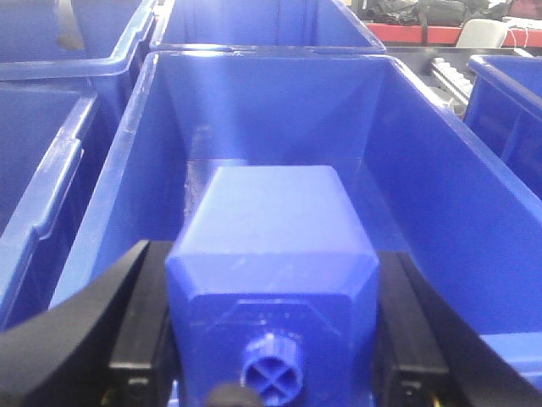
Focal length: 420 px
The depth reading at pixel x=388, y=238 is 52.8 cm.
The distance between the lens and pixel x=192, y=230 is 9.6 cm.
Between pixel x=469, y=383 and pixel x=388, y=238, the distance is 48.1 cm.
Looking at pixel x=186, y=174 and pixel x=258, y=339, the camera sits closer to pixel x=258, y=339.
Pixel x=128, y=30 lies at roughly 54.7 cm from the camera.
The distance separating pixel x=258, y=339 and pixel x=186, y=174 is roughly 55.5 cm.
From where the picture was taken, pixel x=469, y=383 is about 6.6 cm away.
